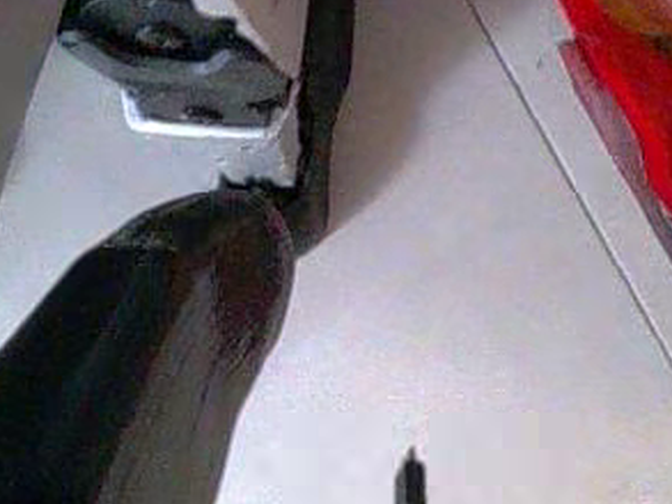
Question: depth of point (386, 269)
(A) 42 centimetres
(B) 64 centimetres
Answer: B

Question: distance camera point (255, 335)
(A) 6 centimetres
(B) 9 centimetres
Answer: B

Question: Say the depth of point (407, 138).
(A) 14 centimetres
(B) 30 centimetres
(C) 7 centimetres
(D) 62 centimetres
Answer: D

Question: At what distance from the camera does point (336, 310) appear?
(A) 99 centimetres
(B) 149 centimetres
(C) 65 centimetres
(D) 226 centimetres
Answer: C

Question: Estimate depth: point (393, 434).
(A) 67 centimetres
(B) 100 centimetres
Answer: A

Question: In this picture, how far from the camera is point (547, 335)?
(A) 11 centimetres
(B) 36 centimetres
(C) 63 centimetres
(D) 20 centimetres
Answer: C

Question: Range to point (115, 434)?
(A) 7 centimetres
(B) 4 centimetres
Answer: A

